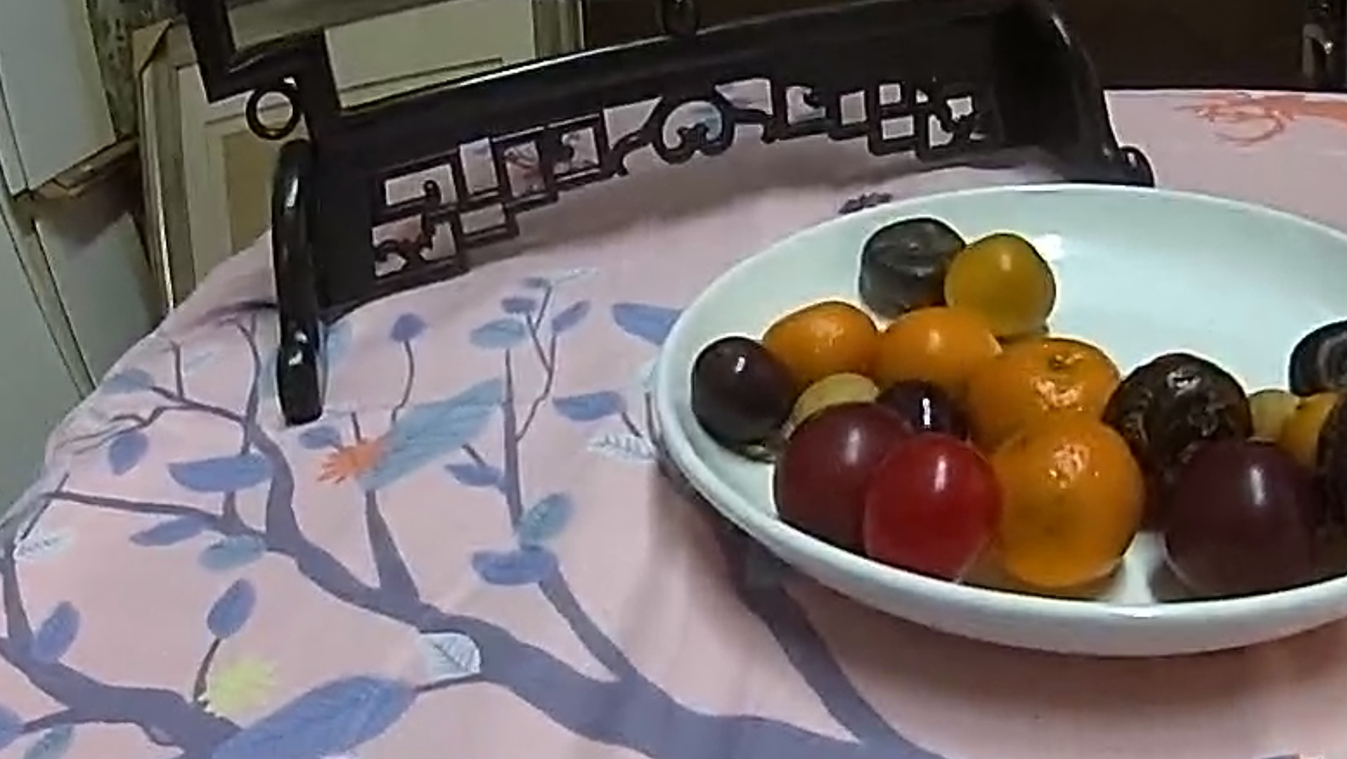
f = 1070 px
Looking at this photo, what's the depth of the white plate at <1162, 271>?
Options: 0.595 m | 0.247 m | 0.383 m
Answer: 0.383 m
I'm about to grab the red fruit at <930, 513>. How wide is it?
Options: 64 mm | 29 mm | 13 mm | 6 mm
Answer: 29 mm
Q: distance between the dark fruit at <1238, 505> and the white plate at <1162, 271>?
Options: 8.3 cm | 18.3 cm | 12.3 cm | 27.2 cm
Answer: 18.3 cm
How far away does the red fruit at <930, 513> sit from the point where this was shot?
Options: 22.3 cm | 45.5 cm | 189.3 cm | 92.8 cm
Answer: 22.3 cm
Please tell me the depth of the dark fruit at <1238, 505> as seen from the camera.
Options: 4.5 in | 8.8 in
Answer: 8.8 in
